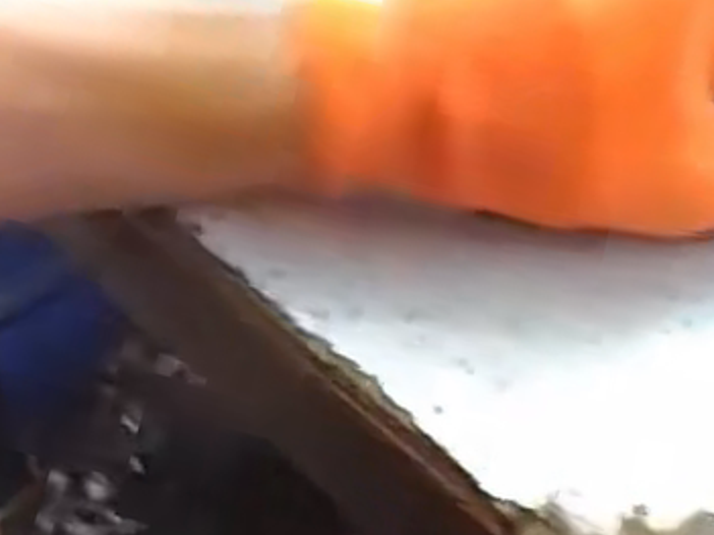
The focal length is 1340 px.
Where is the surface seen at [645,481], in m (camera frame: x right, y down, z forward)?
(0.068, 0.050, 0.315)

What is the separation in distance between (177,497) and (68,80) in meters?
0.409

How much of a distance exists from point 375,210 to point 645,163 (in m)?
0.081

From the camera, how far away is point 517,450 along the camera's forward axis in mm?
321

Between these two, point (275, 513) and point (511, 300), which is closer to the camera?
point (511, 300)

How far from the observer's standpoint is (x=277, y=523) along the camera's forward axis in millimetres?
698

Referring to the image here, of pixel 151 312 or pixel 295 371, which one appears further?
pixel 151 312

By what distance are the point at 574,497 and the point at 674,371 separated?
0.047 metres

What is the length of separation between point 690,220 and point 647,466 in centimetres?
7.3

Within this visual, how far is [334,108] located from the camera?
33.9cm

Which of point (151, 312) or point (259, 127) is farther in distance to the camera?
point (151, 312)

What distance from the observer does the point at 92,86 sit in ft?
1.116

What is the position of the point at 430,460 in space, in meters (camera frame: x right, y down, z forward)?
(0.018, 0.047, 0.327)

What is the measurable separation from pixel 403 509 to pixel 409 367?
0.135 feet

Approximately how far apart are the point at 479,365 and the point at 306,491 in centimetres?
37.4

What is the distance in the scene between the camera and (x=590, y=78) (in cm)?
31.5

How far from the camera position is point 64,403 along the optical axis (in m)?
0.900

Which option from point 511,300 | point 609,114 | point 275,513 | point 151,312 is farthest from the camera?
point 275,513

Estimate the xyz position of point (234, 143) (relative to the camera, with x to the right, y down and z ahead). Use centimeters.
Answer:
(-3.1, -3.2, 34.3)

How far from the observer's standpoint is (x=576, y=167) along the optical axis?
0.329 meters

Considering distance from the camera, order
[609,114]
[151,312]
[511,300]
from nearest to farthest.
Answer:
[609,114] < [511,300] < [151,312]

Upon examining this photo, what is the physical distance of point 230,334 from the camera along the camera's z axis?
14.73 inches

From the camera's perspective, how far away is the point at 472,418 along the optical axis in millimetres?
328
